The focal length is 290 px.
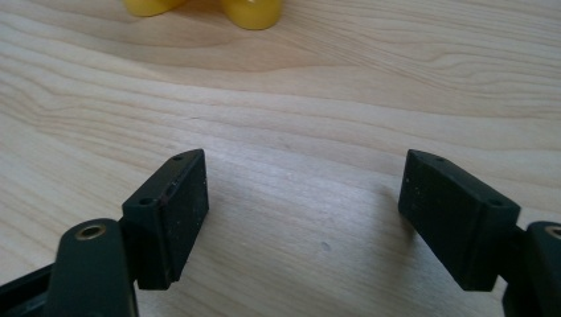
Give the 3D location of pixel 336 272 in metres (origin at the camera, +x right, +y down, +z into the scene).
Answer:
(0.018, 0.037, 0.093)

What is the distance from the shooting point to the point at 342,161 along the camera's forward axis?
0.112 metres

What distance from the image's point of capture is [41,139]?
118mm

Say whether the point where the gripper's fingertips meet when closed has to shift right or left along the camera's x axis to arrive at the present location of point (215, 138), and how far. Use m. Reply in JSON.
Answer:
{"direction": "left", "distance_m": 0.035}

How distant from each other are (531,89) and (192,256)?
0.162 metres

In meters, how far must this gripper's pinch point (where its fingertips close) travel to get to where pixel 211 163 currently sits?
0.036

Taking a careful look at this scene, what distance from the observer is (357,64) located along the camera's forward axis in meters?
0.137

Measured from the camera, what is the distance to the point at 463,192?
67 millimetres

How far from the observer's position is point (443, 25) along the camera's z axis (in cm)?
15.1

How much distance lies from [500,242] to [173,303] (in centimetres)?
9.0

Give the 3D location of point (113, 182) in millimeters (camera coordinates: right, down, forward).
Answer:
(-63, 9, 109)

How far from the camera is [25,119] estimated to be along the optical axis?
0.123 m

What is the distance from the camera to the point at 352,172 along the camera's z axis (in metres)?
0.110

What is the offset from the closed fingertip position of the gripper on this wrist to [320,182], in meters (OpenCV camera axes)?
(0.007, 0.003, -0.004)

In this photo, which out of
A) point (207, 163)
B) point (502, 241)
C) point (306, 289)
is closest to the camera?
point (502, 241)

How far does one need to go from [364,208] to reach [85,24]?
0.169 meters

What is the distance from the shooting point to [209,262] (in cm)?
9.5

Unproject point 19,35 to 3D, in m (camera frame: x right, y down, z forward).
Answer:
(-0.136, -0.064, 0.149)

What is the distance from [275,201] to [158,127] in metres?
0.059

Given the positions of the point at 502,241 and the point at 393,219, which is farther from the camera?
the point at 393,219

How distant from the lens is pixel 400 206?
0.104 m

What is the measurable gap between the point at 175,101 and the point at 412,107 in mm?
104

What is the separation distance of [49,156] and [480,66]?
195 millimetres

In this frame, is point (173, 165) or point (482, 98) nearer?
point (173, 165)

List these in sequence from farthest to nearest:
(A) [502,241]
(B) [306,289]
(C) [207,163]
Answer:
(C) [207,163], (B) [306,289], (A) [502,241]

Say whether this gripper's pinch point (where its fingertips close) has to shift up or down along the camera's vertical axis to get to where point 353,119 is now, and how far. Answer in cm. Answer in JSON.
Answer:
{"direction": "up", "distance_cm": 2.3}

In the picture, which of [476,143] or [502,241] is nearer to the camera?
[502,241]
